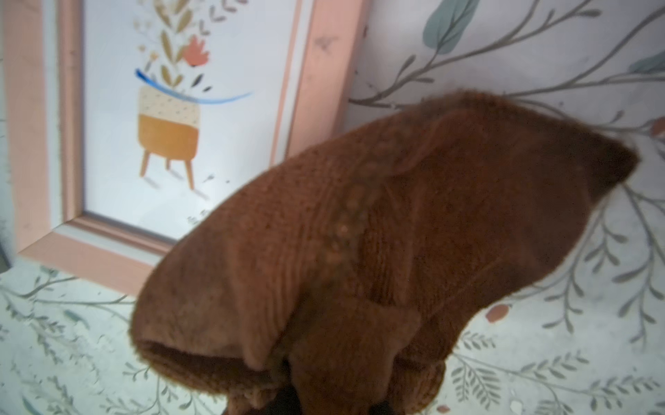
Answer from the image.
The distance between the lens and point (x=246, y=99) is 9.7 cm.
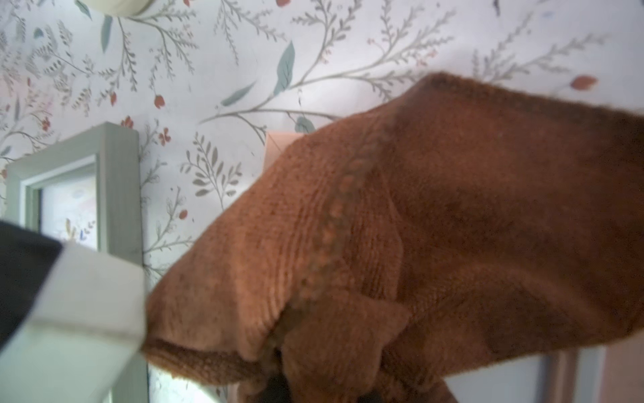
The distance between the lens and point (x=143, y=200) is 16.8 cm.
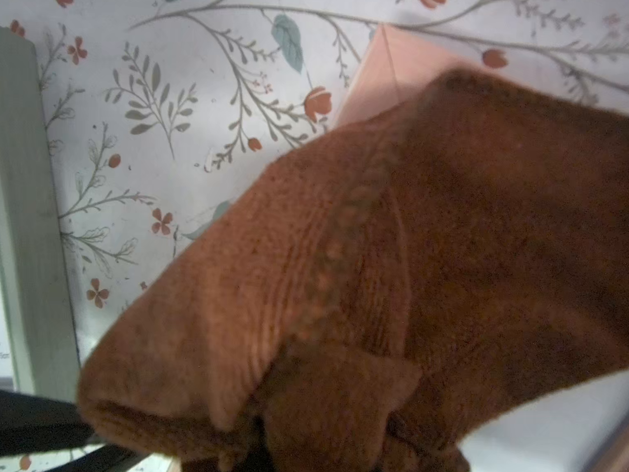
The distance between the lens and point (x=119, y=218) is 13.6 cm.
